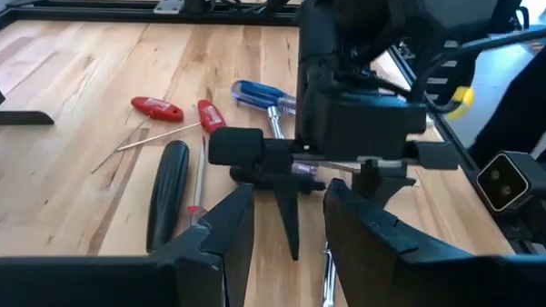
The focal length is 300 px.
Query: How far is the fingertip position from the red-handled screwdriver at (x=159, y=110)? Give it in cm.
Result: 29.8 centimeters
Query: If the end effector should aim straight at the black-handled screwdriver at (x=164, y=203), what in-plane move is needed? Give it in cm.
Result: left 9.5 centimeters; down 7.9 centimeters
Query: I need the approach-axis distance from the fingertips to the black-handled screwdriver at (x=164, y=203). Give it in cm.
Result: 12.8 centimeters
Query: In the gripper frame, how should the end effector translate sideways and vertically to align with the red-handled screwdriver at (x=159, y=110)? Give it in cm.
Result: left 13.8 centimeters; down 2.7 centimeters
